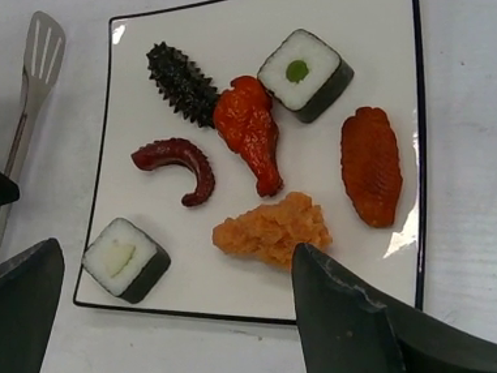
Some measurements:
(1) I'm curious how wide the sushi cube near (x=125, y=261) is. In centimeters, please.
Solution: around 4.7 cm
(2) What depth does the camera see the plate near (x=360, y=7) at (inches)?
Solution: around 12.6 in
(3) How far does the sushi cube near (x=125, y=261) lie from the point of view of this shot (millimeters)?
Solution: around 313 mm
